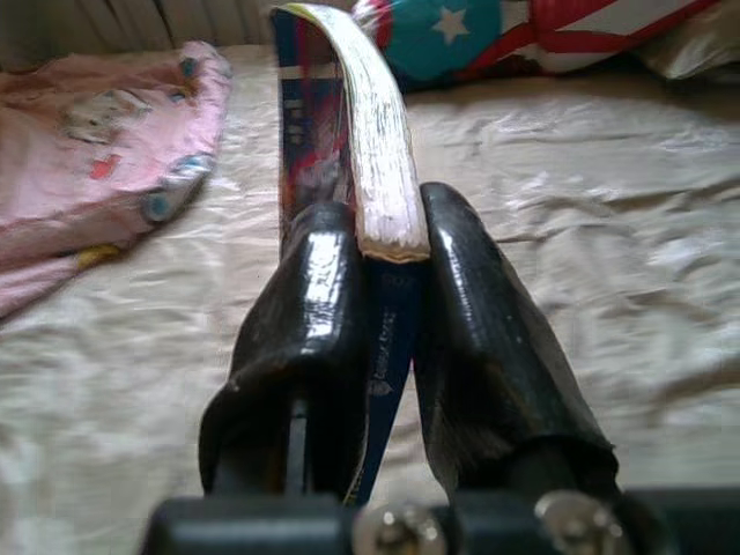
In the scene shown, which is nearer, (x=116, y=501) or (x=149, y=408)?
(x=116, y=501)

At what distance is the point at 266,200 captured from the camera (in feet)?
2.453

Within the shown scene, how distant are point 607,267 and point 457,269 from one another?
23.86 inches

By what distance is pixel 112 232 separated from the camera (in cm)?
64.6

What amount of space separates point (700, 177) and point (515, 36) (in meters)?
0.461

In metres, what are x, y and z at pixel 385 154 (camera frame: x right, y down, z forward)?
(0.003, -0.022, 0.083)

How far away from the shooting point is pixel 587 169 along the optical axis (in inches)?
29.90

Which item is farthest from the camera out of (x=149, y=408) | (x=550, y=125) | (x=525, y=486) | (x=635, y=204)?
(x=550, y=125)

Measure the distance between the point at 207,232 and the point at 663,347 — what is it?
1.985ft

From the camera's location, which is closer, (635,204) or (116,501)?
(116,501)

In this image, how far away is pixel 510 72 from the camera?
3.341 ft

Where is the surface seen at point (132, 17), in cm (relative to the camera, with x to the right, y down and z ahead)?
(-62.6, -68.7, 123.5)

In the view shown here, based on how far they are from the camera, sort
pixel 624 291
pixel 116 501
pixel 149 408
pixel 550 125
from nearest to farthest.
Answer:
pixel 116 501 < pixel 149 408 < pixel 624 291 < pixel 550 125

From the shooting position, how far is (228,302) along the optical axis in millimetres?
580

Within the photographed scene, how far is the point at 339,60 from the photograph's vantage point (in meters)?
0.107

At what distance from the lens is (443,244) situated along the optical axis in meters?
0.069

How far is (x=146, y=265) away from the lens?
63.6 cm

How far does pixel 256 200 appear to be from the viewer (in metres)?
0.749

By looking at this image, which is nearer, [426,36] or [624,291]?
[624,291]

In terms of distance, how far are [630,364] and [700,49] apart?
27.31 inches

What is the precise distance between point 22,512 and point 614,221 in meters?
0.757

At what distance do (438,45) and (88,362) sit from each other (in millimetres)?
835

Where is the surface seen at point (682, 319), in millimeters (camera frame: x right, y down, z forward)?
(360, 52, 521)
